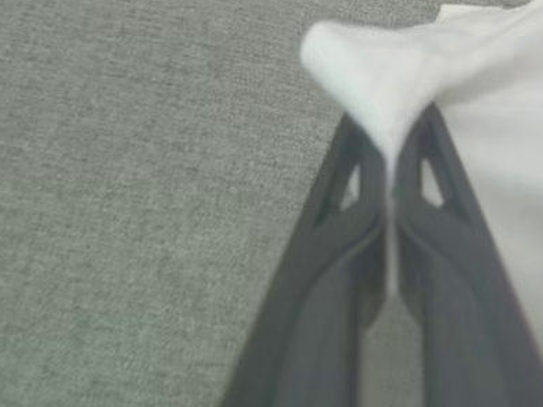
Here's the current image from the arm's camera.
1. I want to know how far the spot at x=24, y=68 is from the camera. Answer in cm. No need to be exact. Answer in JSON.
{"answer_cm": 20}
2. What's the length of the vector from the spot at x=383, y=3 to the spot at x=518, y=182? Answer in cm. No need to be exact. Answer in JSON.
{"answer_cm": 10}
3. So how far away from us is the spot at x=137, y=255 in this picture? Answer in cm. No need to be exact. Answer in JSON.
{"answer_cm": 18}
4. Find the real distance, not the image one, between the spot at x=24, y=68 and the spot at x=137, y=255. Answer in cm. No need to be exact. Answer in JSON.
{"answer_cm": 6}
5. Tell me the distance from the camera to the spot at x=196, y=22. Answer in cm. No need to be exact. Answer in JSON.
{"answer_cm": 20}
